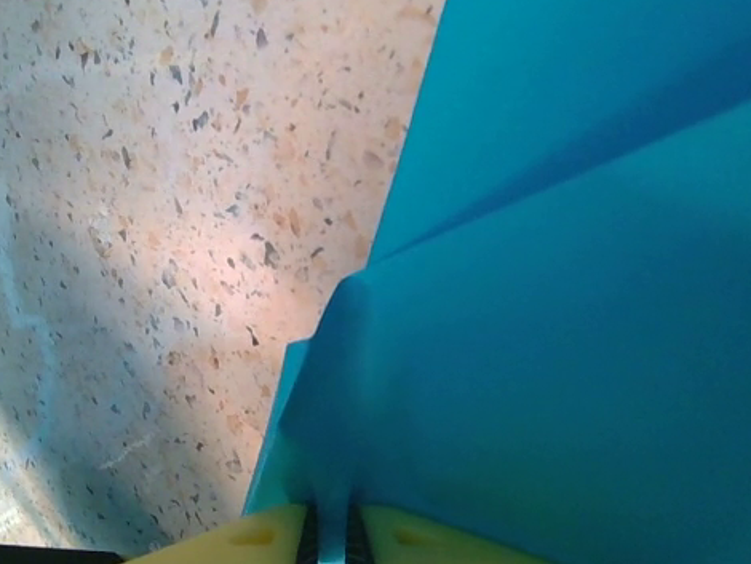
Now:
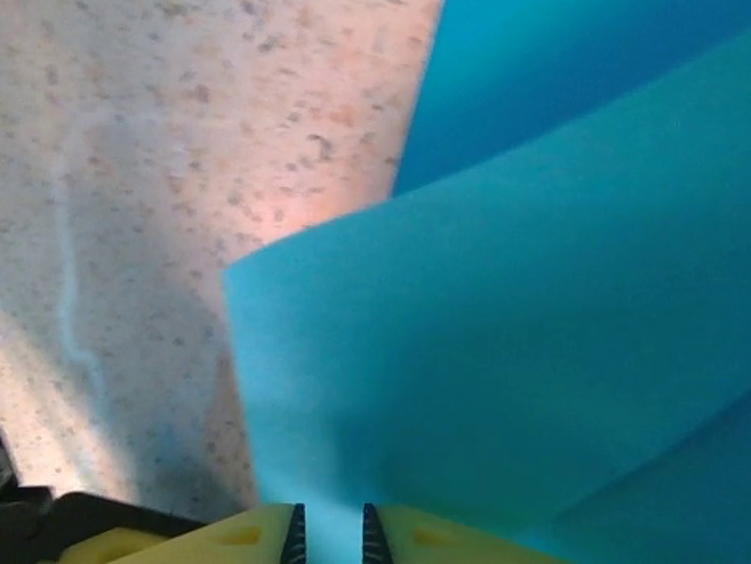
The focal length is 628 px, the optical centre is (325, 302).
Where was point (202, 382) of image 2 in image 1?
[141, 455]
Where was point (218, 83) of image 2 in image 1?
[143, 150]
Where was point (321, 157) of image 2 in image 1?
[266, 261]
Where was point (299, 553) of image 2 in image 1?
on the gripper
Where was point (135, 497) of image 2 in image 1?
[77, 545]
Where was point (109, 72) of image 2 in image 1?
[20, 108]
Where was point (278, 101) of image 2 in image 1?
[214, 187]
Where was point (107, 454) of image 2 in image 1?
[46, 497]
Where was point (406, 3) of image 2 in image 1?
[363, 112]
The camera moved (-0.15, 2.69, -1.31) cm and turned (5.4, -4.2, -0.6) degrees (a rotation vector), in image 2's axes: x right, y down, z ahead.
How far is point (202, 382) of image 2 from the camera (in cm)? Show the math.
Same point in image 1: (141, 455)
Lens distortion: small
Corrected for the turn = (141, 455) rotated by (-5.4, 4.2, 0.6) degrees = (184, 514)
Disparity in y = 514 - 382 = 132 px
Pixels from centre = 514 - 302 = 212 px
Depth = (focal length * move down - pixels from centre * move ahead) / disparity = (628 * 2.69 - 212 * (-1.31)) / 132 = (1689.32 - (-277.72)) / 132 = 1967.04 / 132 = 14.9 cm
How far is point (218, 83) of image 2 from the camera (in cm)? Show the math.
Same point in image 1: (143, 150)
Lens distortion: small
Corrected for the turn = (143, 150) rotated by (-5.4, 4.2, 0.6) degrees = (196, 212)
Disparity in y = 212 - 83 = 129 px
Pixels from centre = 212 - 302 = -90 px
Depth = (focal length * move down - pixels from centre * move ahead) / disparity = (628 * 2.69 - (-90) * (-1.31)) / 129 = (1689.32 - 117.9) / 129 = 1571.42 / 129 = 12.2 cm
